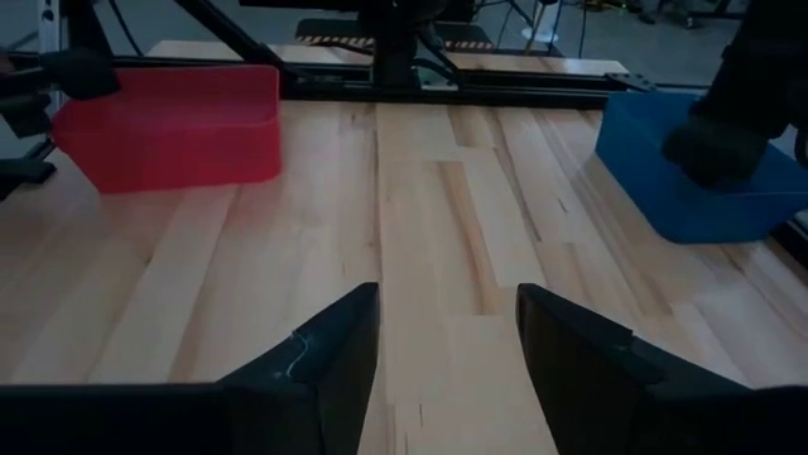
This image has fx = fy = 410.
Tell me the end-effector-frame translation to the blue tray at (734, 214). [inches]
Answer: right: 10.7 in, then down: 2.2 in, then forward: 9.4 in
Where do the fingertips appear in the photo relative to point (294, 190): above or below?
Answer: below
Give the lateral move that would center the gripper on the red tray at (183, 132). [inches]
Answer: left: 7.9 in
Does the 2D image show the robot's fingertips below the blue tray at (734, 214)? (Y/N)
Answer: Y
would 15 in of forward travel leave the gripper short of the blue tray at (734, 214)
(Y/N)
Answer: N
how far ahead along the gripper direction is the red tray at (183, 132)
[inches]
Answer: 10.0 in
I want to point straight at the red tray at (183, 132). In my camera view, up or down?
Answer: up
